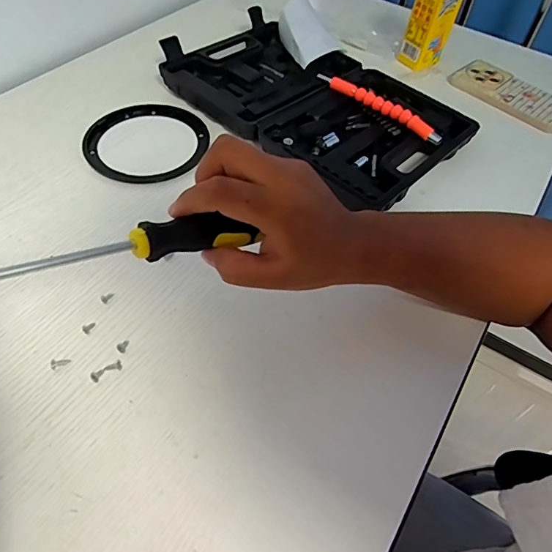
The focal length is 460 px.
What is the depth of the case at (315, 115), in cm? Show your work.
Opposite edges: (163, 38), (424, 175)
True span ≈ 35.6 cm
Span in pixels = √((424 − 163)² + (175 − 38)²) = 295 px
Depth = focal length × true span ÷ span in pixels = 460 × 35.6 ÷ 295 = 55.5 cm
